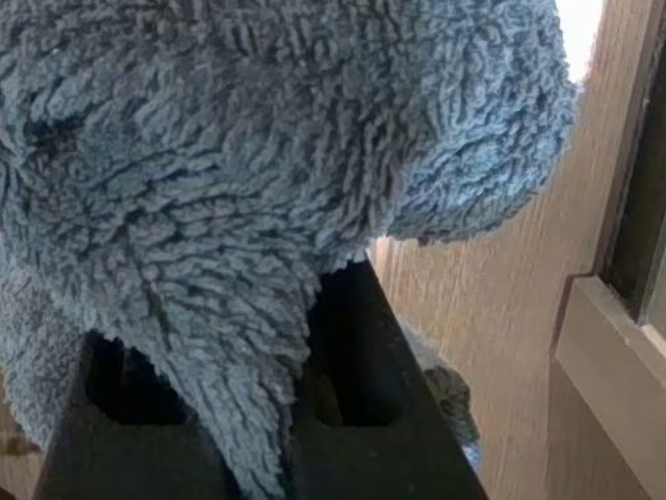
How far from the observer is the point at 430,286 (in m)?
0.55

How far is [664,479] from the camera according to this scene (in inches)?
18.25

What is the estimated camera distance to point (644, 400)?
19.00 inches

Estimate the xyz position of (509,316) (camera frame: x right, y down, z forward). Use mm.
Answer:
(105, 40, 573)

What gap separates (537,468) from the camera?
64.4 cm

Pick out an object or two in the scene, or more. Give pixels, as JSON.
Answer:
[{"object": "fluffy dark grey cloth", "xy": [227, 40]}]

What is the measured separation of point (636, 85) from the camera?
0.51m

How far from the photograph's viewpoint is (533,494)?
2.150 feet

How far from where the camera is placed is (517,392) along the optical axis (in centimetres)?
60.6

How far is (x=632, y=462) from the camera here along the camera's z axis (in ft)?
1.62

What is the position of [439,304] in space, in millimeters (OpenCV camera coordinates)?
(61, 33, 557)

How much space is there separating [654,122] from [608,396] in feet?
0.51
